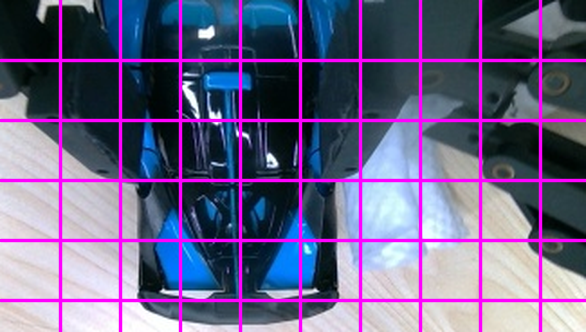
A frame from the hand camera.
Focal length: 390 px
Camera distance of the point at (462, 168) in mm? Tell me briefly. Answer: Estimated at 151 mm.
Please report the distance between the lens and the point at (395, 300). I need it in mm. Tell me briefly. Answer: The point at (395, 300) sits about 185 mm away.
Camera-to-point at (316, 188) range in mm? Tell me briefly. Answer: Somewhere near 105 mm.
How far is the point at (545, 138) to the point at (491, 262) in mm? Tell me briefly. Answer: 91 mm or so.
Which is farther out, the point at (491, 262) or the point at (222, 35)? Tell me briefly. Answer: It would be the point at (491, 262).
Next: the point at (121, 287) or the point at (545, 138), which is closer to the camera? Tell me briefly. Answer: It looks like the point at (545, 138) is nearer.
